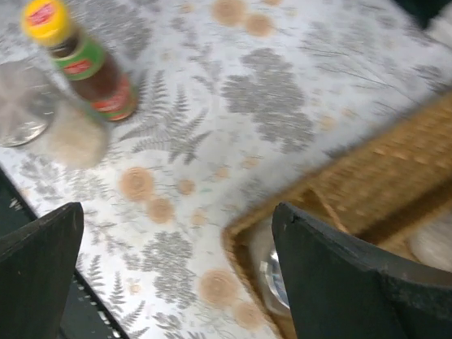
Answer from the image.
What lateral offset do the fingertips have to make up to be aligned with the small bottle at pixel (84, 62)? Round it. Say it as you would aloud.

seven centimetres to the left

What distance along the pointing axis separates the jaws from the small bottle at pixel (84, 62)? Round it. Say it as you would aloud.

sixteen centimetres

